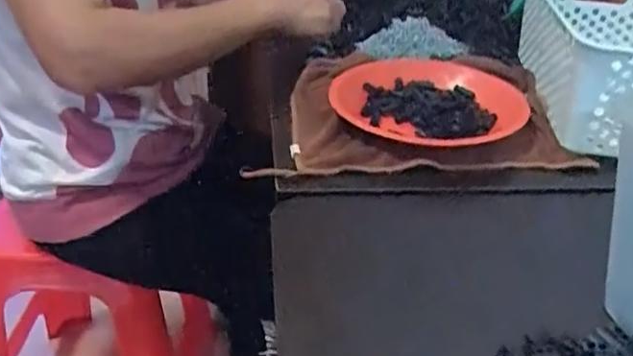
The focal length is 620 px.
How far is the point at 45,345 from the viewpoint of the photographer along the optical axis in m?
1.42

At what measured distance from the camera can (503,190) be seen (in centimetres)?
57.1

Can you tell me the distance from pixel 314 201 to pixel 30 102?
1.396 feet

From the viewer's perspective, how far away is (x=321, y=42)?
2.867ft

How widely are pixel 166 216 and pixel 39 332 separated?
30.79 inches

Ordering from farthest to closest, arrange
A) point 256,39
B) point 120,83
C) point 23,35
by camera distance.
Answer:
point 256,39, point 120,83, point 23,35

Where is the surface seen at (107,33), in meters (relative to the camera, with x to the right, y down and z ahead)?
(-0.190, -0.131, 0.561)

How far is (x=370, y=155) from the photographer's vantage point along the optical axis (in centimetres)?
59.5

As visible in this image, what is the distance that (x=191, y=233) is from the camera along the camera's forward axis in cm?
84.1

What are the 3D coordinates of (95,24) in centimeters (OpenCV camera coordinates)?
(-18.9, -13.2, 53.1)

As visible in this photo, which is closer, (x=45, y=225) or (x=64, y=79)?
(x=64, y=79)

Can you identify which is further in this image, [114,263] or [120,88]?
[114,263]

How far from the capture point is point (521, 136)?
0.59 metres

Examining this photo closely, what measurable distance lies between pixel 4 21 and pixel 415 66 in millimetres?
461

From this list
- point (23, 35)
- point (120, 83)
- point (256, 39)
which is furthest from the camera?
point (256, 39)

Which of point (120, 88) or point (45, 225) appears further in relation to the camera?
point (45, 225)

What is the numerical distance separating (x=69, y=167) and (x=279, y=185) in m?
0.38

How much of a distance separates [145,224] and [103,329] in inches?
27.16

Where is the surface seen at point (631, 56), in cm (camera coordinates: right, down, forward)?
(27.0, -10.5, 53.7)

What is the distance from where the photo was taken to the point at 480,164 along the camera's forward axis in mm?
579

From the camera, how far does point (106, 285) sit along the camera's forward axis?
904 mm

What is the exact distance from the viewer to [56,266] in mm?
890

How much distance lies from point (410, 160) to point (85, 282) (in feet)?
1.83
